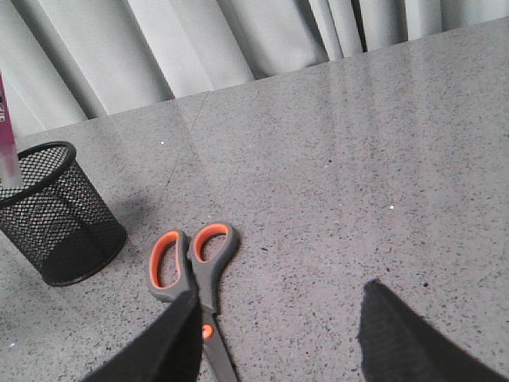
**Robot, is the scissors under 5 inches from your finger tips? Answer yes or no.**
No

